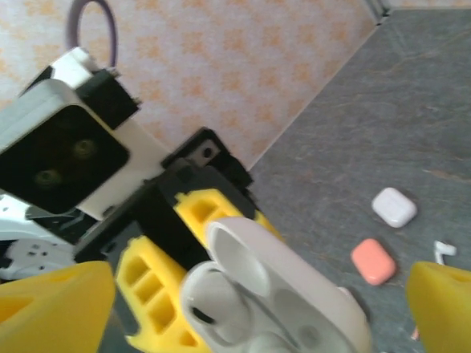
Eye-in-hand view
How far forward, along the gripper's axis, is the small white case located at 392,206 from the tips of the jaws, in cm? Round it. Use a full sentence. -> The along-axis distance from the fingertips to the small white case located at 392,206 works out to 30 centimeters.
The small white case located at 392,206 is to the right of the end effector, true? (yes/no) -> Yes.
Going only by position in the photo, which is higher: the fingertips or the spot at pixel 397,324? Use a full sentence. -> The fingertips are higher in the photo.
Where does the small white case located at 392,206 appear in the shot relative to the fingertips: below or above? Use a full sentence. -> In the shot, the small white case located at 392,206 is above the fingertips.
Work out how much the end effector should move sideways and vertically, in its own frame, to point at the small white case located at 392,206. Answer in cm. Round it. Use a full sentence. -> To line the gripper up with the small white case located at 392,206 in its own frame, it should move 19 centimeters to the right and 18 centimeters down.
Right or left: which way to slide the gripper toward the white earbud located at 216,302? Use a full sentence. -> From the hand's current position, the white earbud located at 216,302 is to the left.
